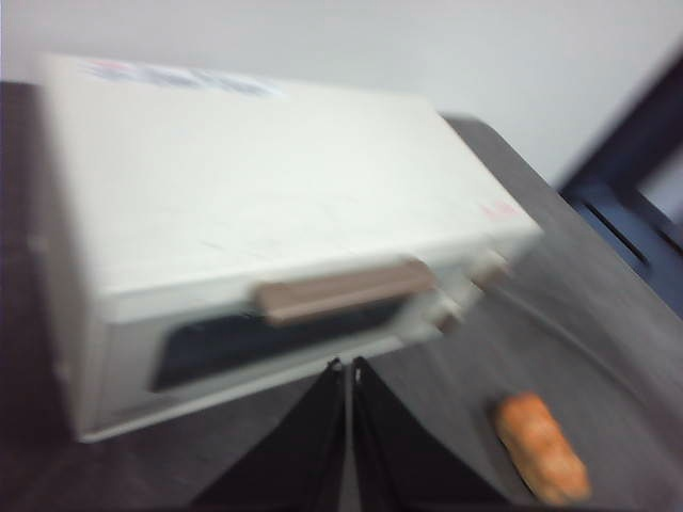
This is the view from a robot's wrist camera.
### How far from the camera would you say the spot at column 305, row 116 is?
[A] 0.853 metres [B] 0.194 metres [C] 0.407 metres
[C] 0.407 metres

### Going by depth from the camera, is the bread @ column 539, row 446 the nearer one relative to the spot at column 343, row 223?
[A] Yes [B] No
[B] No

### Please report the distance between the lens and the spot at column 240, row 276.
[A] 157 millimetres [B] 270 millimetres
[B] 270 millimetres

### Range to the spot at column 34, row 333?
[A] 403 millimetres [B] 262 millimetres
[A] 403 millimetres

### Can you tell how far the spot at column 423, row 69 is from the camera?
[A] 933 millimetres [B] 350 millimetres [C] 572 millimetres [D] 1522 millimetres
[A] 933 millimetres

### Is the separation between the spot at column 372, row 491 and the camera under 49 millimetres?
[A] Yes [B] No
[B] No

